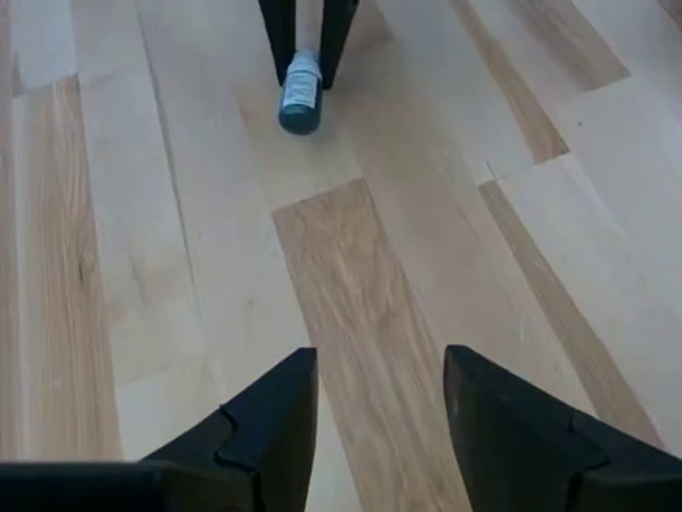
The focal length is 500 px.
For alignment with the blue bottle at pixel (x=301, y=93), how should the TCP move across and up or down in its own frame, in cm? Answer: 2.7 cm to the left / 5.9 cm up
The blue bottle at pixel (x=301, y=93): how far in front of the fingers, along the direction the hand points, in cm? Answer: roughly 14.2 cm
